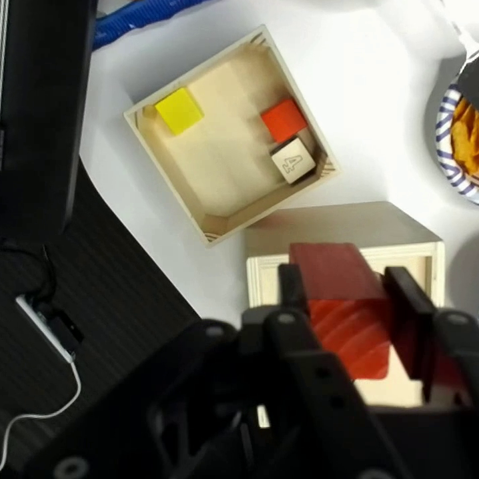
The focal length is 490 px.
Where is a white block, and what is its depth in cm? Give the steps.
Position in the image: (293, 159)
Edge pixels: (283, 145), (303, 175)
Apparent size = √((303 − 283)² + (175 − 145)²) = 36 px
Physical size ≈ 3.2 cm
Depth = focal length × physical size / apparent size = 490 × 3.2 / 36 = 43.6 cm
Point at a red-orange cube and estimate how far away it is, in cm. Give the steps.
Position in the image: (284, 121)
Edge pixels: (275, 106), (293, 136)
Apparent size = √((293 − 275)² + (136 − 106)²) = 35 px
Physical size ≈ 2.9 cm
Depth = focal length × physical size / apparent size = 490 × 2.9 / 35 = 40.6 cm
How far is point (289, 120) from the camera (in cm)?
42.2
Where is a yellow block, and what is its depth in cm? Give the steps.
Position in the image: (177, 109)
Edge pixels: (164, 121), (193, 101)
Apparent size = √((193 − 164)² + (121 − 101)²) = 35 px
Physical size ≈ 3.0 cm
Depth = focal length × physical size / apparent size = 490 × 3.0 / 35 = 42.0 cm
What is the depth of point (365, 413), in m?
0.085
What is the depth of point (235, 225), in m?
0.426
